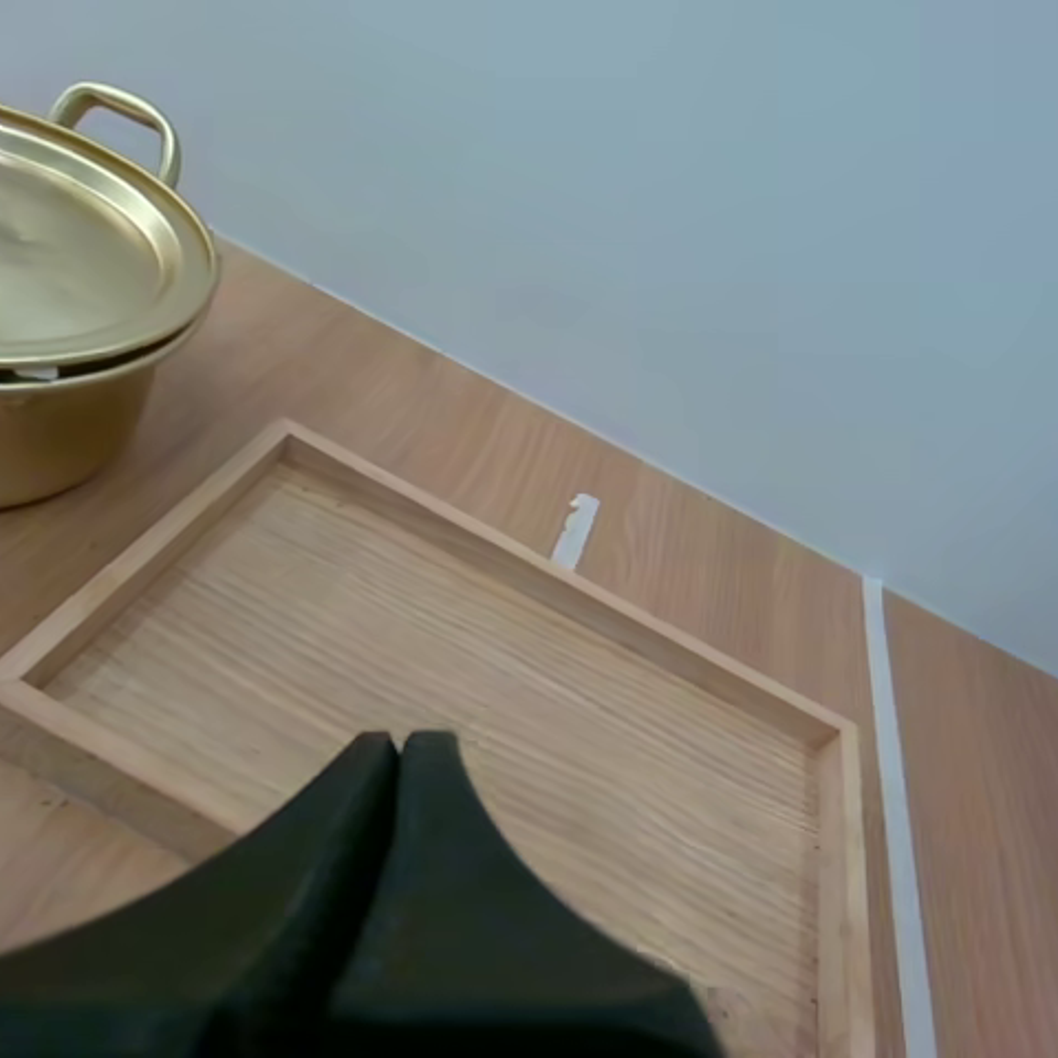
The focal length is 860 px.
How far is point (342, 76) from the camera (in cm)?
40.7
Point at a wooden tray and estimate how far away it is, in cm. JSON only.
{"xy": [311, 605], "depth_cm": 29.7}
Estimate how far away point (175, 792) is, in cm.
21.6
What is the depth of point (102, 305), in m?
0.269
